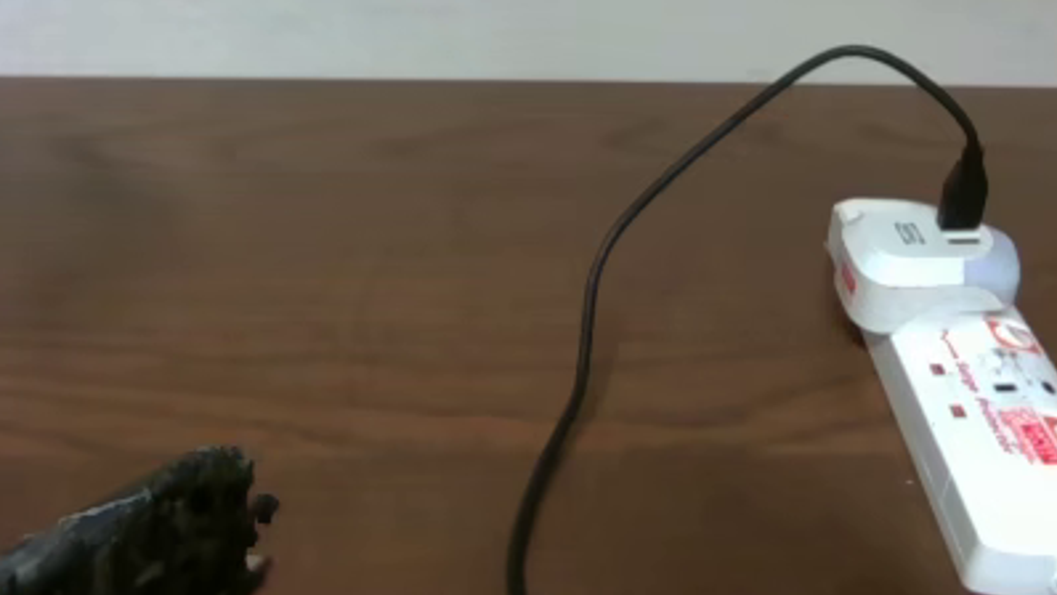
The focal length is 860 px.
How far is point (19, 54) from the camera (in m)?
0.588
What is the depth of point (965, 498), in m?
0.276
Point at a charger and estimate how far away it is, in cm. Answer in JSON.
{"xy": [893, 266], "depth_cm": 34.4}
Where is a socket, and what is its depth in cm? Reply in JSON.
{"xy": [1007, 442], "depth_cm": 29.0}
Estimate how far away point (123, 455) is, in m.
0.314
